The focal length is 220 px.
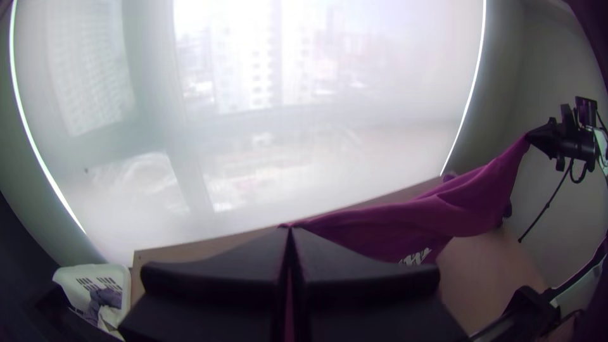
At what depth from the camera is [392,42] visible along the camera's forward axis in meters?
0.548

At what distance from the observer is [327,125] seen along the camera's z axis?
0.671m

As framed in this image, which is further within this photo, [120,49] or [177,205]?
[177,205]

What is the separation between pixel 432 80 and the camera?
2.216 feet

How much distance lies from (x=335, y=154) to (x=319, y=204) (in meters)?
0.239

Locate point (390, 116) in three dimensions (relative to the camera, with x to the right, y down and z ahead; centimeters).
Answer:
(37.5, -21.7, 72.4)

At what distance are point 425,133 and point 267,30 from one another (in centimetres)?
79.3

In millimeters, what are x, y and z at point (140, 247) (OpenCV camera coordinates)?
(-636, 309, 744)

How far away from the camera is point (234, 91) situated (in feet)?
1.724

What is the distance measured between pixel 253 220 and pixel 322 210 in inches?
11.58

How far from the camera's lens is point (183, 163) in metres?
0.599

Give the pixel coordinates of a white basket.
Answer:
(86, 278)

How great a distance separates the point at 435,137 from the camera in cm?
88.3

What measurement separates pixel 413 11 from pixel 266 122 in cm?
63.8

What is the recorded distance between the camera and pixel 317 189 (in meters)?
0.832

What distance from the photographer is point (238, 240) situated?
1.756 ft

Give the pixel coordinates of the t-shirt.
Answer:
(392, 221)

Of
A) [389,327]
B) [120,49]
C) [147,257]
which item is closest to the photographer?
[389,327]

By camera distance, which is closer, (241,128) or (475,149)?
(241,128)
